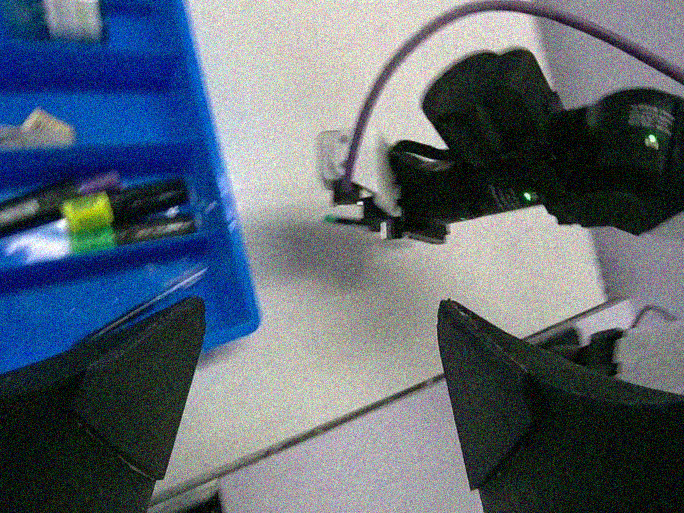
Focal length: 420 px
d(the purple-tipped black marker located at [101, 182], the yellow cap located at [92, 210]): 3cm
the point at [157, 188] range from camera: 38cm
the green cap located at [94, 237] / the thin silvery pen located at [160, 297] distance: 8cm
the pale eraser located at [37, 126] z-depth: 34cm
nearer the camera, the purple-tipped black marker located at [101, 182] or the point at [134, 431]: the point at [134, 431]
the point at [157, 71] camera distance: 39cm
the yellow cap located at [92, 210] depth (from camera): 35cm
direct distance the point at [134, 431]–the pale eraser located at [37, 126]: 35cm
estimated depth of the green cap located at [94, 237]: 35cm
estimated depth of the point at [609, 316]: 76cm
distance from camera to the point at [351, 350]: 49cm
